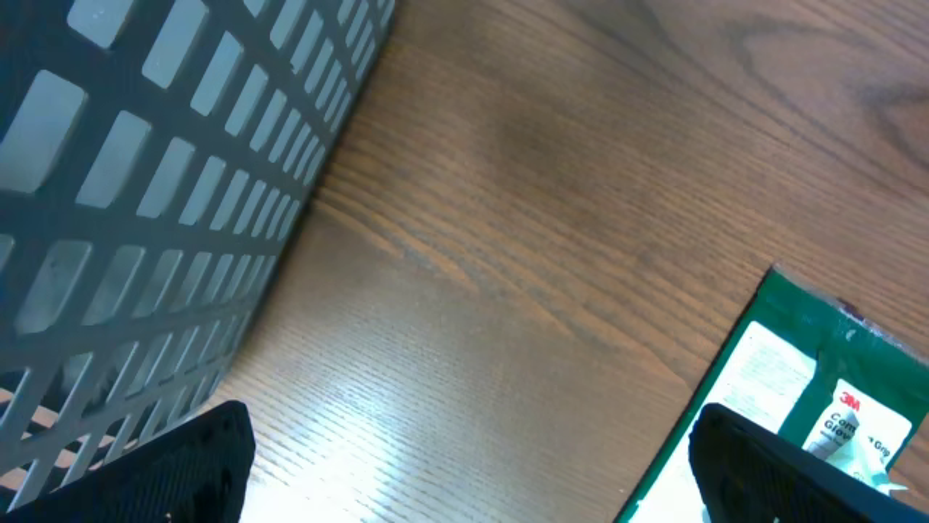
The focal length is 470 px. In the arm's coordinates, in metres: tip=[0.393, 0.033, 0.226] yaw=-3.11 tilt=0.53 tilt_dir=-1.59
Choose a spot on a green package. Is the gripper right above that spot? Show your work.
Green package: at (810, 372)
Spot straight below the gripper: (454, 336)
Gap right in the picture ≈ 0.246 m
Gap up in the picture ≈ -0.022 m
Picture right, in the arm's axes = (cos(yaw), sin(yaw)) = (cos(-3.11), sin(-3.11)) = (-1.000, -0.032)
Picture up, in the arm's axes = (-sin(yaw), cos(yaw)) = (0.032, -1.000)
Move = gap right · picture right + gap up · picture up = 0.246 · (-1.000, -0.032) + (-0.022) · (0.032, -1.000) = (-0.247, 0.014) m
Goal = tip + move = (0.393, 0.033) + (-0.247, 0.014) = (0.146, 0.047) m
Length of the move = √((-0.247)² + 0.014²) = 0.247 m
Lined up (within 0.02 m)? 0.247 ≥ 0.02, so no
